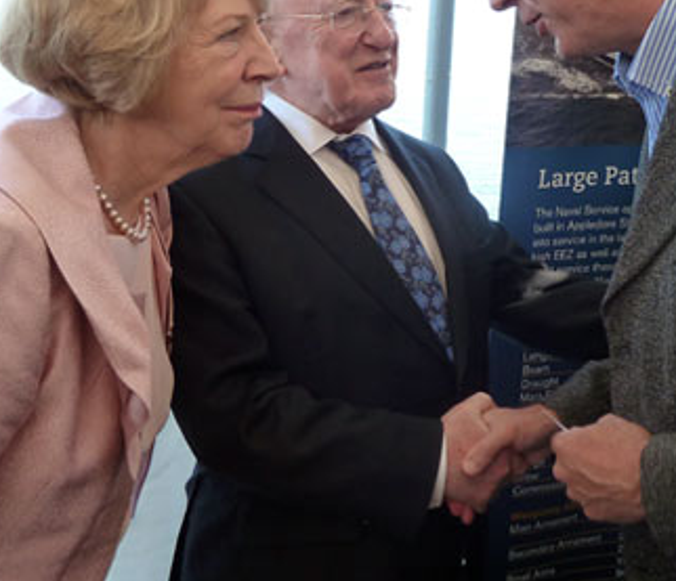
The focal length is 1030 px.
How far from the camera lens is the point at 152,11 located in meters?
1.42

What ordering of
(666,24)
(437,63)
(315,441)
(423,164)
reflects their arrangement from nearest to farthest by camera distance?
(666,24), (315,441), (423,164), (437,63)

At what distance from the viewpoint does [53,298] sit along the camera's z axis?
1336mm

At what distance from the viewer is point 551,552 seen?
2693mm

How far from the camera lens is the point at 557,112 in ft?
8.25

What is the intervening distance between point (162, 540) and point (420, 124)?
133cm

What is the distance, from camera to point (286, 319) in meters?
1.77

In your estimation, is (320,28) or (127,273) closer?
(127,273)

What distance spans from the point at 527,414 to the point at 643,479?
0.55m

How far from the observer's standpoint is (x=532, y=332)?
2.21 meters

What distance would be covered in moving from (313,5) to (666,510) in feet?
4.06

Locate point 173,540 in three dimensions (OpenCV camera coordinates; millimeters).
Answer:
(-431, 657, 2828)

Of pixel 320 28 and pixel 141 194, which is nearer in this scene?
pixel 141 194

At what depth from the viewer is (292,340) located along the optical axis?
179cm

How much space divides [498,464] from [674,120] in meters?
0.74

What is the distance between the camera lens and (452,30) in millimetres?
2733

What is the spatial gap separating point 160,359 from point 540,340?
3.03ft

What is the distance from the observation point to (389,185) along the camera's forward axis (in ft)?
6.58

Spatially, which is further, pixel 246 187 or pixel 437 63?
pixel 437 63

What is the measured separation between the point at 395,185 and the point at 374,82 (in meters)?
0.20

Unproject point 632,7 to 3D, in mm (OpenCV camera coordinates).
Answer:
(417, -401, 1404)

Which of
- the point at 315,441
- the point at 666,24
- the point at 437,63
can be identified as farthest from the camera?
the point at 437,63

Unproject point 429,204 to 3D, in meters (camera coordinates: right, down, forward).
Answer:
(0.18, -0.17, 2.00)
